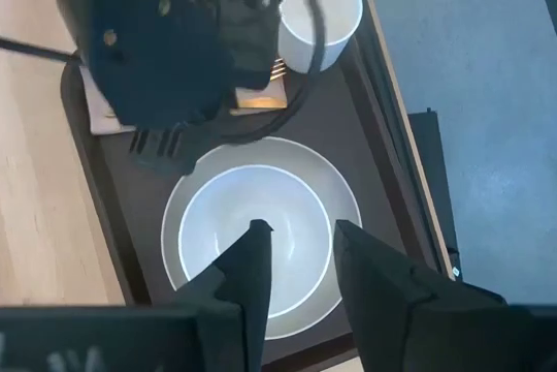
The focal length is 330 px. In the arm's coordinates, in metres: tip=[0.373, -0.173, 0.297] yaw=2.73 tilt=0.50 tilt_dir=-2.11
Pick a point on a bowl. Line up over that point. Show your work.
Bowl: pixel (266, 180)
Spot straight below the gripper: (260, 234)
Offset right in the picture ≈ 0.003 m
Offset up in the picture ≈ 0.057 m
Picture right, in the arm's axes = (cos(yaw), sin(yaw)) = (cos(2.73), sin(2.73)) = (-0.916, 0.400)
Picture up, in the arm's axes = (-sin(yaw), cos(yaw)) = (-0.400, -0.916)
Move = offset right × picture right + offset up × picture up = 0.003 × (-0.916, 0.400) + 0.057 × (-0.400, -0.916) = (-0.026, -0.051) m
Goal = tip + move = (0.373, -0.173) + (-0.026, -0.051) = (0.347, -0.224) m
Distance to move = √((-0.026)² + (-0.051)²) = 0.057 m
Lined up already (within 0.02 m)? 0.057 ≥ 0.02, so no
